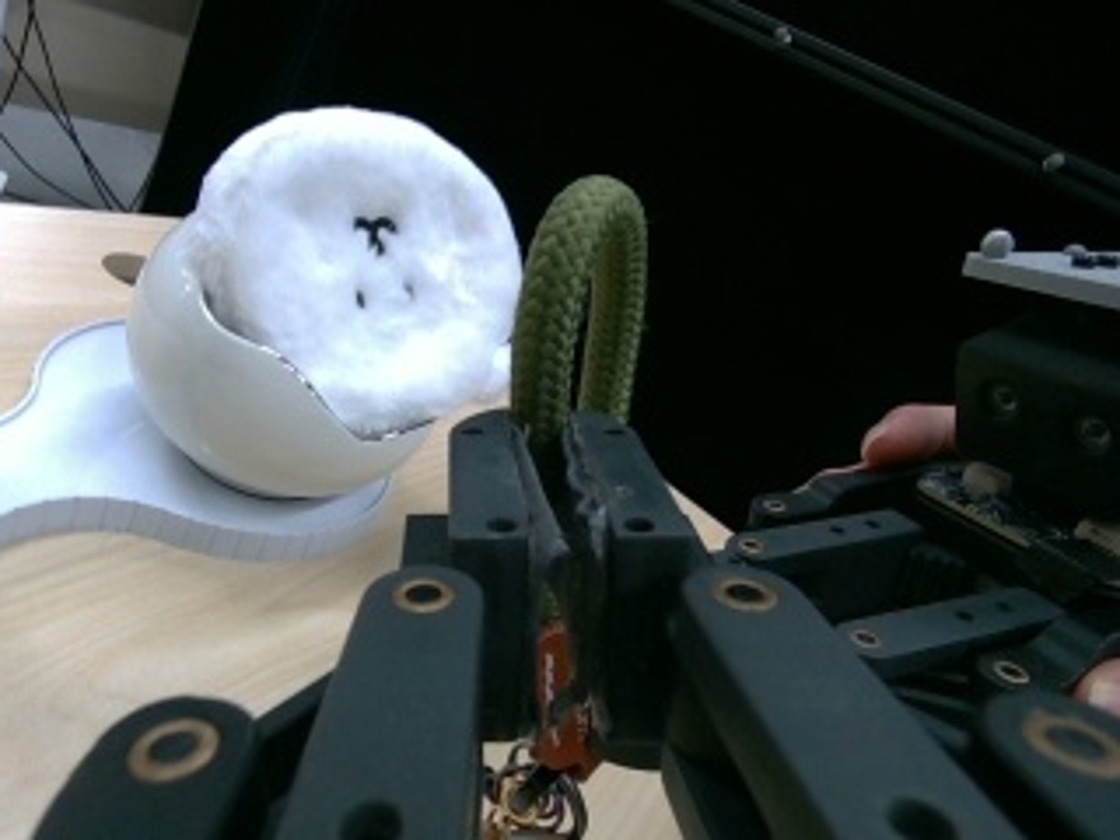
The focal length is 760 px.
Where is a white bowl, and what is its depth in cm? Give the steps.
Position in the image: (232, 400)
Opposite edges: (135, 293), (363, 485)
Span in the image = sqrt((363 - 135)^2 + (485 - 293)^2) = 298 px
Real span ≈ 11.0 cm
Distance = focal length * real span / span in the image = 760 * 11.0 / 298 = 28.1 cm
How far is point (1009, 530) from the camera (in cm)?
15.7
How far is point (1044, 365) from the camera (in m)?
0.152
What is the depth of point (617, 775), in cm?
30.0
